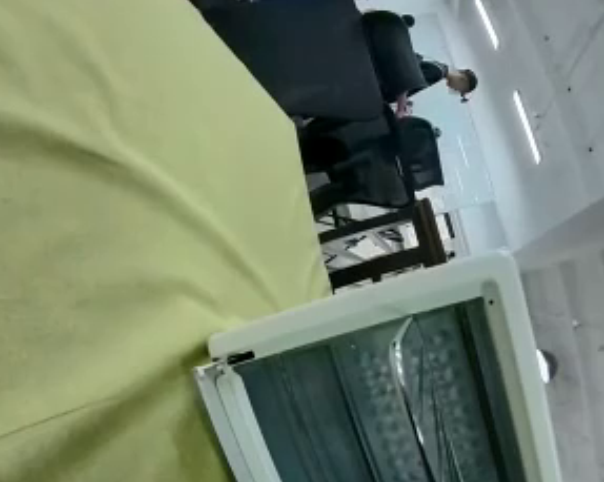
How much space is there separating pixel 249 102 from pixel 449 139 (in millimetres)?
5289

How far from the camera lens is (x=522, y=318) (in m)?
0.175

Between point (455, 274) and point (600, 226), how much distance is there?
2.207 m

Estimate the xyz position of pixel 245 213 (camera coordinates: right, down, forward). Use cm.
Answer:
(-7.3, -3.5, 45.0)

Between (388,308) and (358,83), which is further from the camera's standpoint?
(358,83)

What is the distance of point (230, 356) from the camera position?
265mm

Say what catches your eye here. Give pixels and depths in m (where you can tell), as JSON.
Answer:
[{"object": "oven", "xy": [499, 346], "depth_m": 0.183}, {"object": "rack", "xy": [424, 403]}]

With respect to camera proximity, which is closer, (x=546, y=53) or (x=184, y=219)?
(x=184, y=219)

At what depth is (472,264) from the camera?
0.194m

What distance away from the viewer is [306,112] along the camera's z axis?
982mm

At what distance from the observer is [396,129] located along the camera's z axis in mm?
1278

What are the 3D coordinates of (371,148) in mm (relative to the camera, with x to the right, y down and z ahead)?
(276, -406, 1416)

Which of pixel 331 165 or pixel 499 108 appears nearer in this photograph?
pixel 331 165

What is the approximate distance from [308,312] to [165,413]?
13.0cm

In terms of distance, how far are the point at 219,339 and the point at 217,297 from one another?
7.9 centimetres

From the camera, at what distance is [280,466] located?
27.2cm

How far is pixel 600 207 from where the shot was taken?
1476 millimetres

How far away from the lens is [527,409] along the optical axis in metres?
0.161
